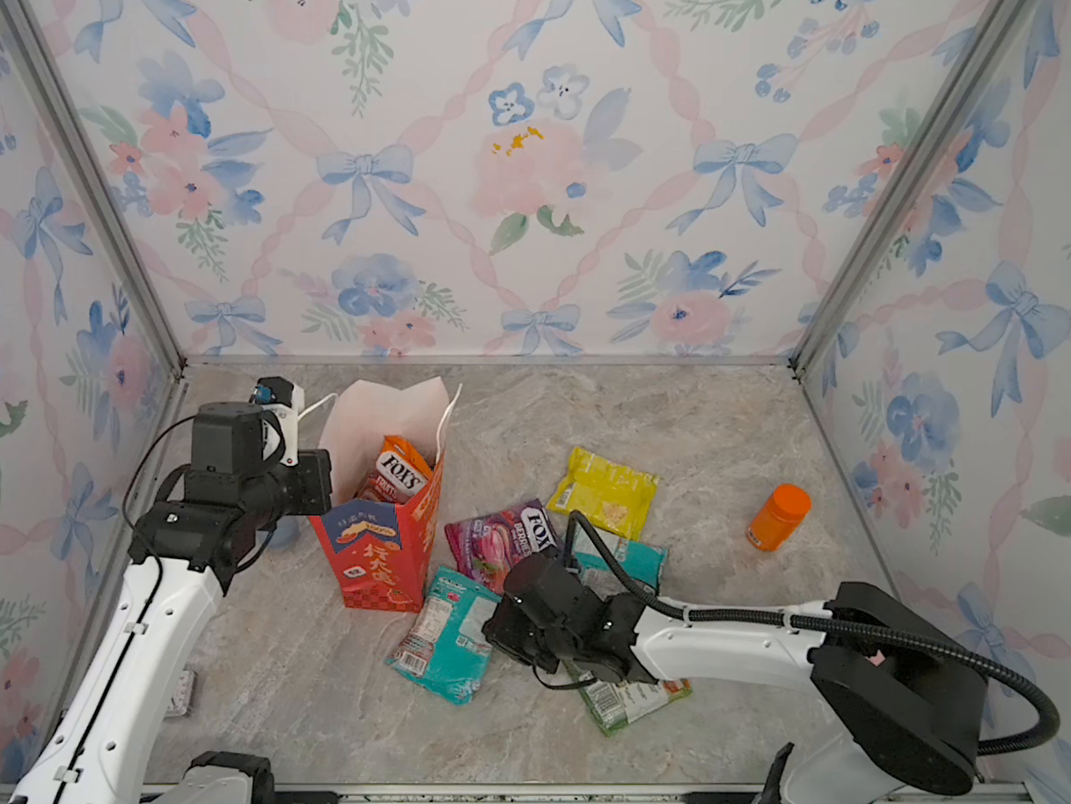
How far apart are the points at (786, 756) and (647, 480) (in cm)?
44.6
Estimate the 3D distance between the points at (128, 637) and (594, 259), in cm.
90.7
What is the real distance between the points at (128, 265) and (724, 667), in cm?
102.4
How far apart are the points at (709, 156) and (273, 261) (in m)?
0.704
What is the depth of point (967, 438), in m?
0.892
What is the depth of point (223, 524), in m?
0.530
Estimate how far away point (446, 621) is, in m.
0.879
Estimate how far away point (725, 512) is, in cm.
102.9
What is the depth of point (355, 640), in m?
0.898
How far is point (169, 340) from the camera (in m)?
1.209
